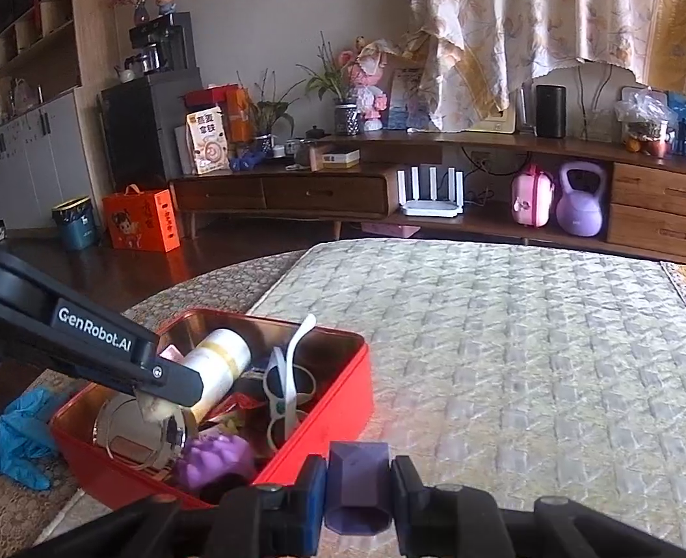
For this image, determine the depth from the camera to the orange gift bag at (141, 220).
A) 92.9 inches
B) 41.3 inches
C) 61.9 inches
A) 92.9 inches
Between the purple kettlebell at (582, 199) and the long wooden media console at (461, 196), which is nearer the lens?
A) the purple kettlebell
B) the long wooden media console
A) the purple kettlebell
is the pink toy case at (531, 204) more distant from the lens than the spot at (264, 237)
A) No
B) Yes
A) No
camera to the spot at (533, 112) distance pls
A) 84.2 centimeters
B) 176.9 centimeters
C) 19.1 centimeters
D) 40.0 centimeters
B) 176.9 centimeters
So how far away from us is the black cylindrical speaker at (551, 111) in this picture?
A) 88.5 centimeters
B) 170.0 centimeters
B) 170.0 centimeters
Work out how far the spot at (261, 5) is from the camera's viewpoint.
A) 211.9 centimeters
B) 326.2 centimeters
A) 211.9 centimeters
